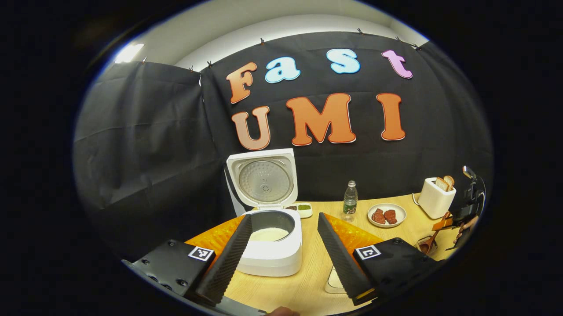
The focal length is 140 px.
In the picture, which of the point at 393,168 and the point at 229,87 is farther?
the point at 229,87

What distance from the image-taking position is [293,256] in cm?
26.7

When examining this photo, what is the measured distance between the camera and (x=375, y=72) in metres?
0.492

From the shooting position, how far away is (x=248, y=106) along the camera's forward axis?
0.879 m

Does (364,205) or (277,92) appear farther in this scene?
(277,92)

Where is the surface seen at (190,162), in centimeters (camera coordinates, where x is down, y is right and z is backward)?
(1.4, -63.3, -82.5)

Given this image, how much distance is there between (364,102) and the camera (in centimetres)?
58.2

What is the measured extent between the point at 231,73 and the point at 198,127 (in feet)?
1.851

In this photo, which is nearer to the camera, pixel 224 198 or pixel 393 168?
pixel 393 168

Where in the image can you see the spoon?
(434, 237)

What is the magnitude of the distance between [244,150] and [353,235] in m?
1.029

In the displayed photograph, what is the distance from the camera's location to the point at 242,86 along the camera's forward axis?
856 millimetres

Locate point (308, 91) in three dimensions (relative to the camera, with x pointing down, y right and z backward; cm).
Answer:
(-43.8, 14.4, -69.1)

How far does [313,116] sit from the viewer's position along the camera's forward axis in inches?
28.25

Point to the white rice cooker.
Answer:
(272, 256)

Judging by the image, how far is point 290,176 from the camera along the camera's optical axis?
471 mm

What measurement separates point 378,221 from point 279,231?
43.1 cm

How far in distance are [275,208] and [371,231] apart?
42.9cm

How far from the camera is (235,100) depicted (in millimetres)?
915
